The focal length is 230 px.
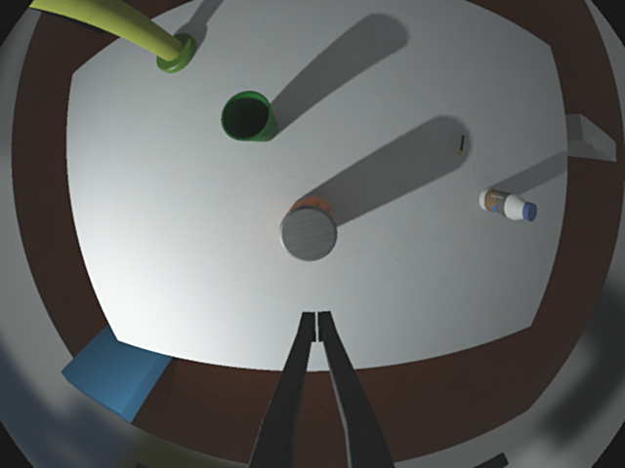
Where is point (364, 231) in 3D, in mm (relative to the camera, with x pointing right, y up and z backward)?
(91, 4, -389)

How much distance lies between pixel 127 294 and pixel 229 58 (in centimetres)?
62.2

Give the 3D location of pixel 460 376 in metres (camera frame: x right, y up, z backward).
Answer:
(1.396, -1.350, -1.512)

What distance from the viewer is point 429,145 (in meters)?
0.341

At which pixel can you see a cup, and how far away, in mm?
[249,118], 312 mm

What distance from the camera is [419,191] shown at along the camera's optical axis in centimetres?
36.5

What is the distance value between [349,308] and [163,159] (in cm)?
47.5

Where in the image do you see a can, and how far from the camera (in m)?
(309, 229), 0.277 m

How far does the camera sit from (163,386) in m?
1.698

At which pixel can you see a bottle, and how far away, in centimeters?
(507,205), 28.2 centimeters

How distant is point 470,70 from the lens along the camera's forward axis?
0.287 m

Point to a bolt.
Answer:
(462, 145)

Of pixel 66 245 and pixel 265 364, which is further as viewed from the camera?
pixel 66 245

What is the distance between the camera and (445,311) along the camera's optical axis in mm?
438

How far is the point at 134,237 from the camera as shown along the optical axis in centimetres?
40.7

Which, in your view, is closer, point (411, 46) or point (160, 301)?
point (411, 46)

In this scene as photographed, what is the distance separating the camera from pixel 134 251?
0.417 metres

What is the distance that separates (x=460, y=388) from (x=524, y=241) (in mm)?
2202

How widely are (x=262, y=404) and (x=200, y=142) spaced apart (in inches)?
85.21

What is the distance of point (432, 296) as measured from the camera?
42.6 cm

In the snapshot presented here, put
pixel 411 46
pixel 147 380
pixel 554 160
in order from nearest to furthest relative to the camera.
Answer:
pixel 411 46, pixel 554 160, pixel 147 380
